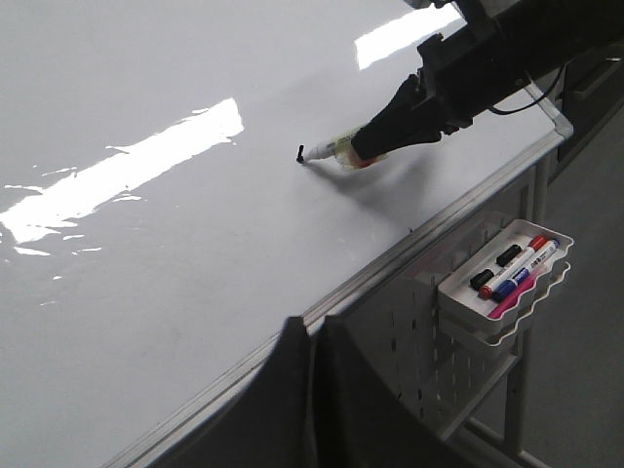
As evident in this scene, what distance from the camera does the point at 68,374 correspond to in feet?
1.044

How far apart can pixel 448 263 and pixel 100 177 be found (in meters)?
0.422

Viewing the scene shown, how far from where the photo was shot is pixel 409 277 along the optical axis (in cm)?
55.2

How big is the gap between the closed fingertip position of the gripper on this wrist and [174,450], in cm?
26.2

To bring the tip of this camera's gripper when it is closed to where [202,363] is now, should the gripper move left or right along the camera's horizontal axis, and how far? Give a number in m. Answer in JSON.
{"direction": "left", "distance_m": 0.079}

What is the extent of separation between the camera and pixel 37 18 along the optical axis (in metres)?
0.401

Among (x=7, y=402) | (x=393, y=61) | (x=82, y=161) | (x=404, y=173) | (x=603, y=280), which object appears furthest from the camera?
(x=603, y=280)

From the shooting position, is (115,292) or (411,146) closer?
(115,292)

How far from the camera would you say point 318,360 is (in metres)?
0.095

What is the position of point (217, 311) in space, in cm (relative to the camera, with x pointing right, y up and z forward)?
(-7.2, -7.4, 36.8)

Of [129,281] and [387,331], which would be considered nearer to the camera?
[129,281]

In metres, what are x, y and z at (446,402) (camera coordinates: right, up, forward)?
(0.201, -0.283, 0.731)

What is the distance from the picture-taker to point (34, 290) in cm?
33.0

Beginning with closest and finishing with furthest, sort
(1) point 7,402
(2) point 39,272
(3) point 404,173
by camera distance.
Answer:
(1) point 7,402
(2) point 39,272
(3) point 404,173

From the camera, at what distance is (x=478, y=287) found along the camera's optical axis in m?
0.617

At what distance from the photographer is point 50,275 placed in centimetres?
33.7

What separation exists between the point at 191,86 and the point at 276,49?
0.104 metres

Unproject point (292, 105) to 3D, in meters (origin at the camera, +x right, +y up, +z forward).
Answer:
(-0.020, 0.106, 0.469)

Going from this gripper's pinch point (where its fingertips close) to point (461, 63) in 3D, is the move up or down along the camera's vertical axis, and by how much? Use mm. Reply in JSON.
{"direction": "up", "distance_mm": 141}

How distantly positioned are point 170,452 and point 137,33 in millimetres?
344

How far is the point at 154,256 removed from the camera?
36.7 centimetres

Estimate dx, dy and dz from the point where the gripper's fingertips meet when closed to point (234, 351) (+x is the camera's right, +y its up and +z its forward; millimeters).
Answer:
(-58, -69, 244)

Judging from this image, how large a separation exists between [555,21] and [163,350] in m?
0.348

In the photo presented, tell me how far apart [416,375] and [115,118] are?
484 millimetres

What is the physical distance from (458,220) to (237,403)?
44.0 centimetres

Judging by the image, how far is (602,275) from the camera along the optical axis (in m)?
1.589

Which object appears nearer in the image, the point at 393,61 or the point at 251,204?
the point at 251,204
